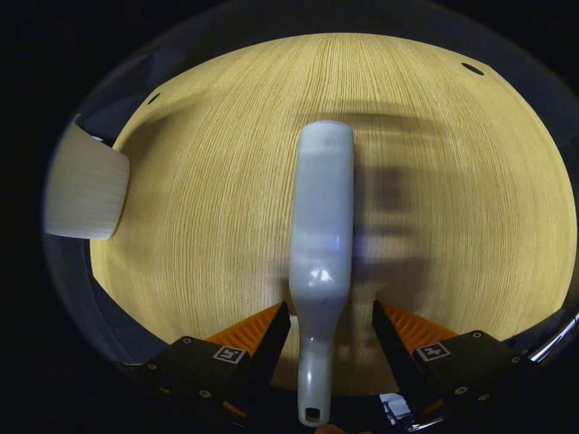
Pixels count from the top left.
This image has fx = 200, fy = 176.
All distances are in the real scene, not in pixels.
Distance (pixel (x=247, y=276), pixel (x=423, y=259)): 153 mm
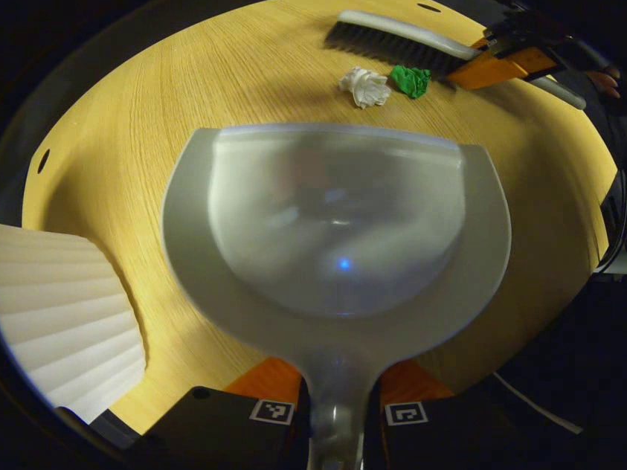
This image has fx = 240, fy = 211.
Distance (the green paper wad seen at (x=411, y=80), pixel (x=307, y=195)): 139 mm
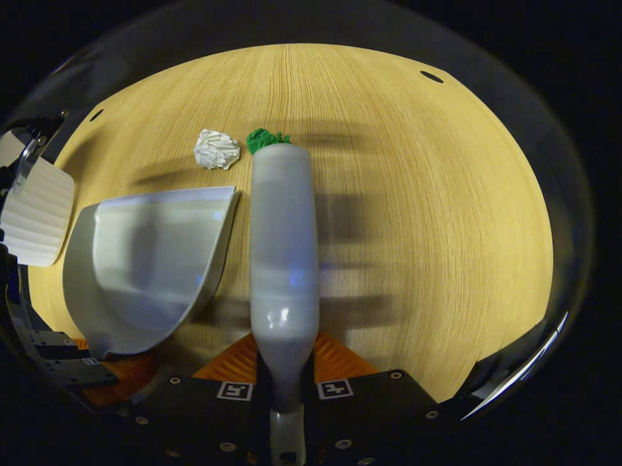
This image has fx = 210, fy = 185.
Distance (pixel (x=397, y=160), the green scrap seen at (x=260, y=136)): 128 mm
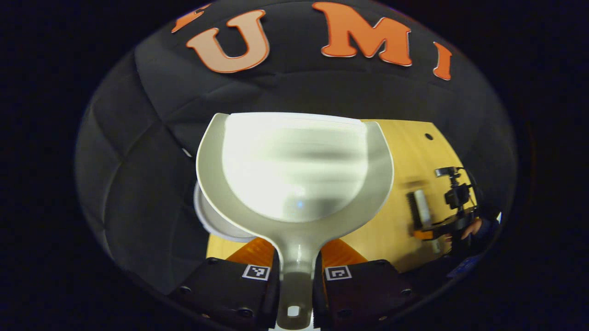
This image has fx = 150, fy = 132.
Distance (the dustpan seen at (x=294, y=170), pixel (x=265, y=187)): 34 mm
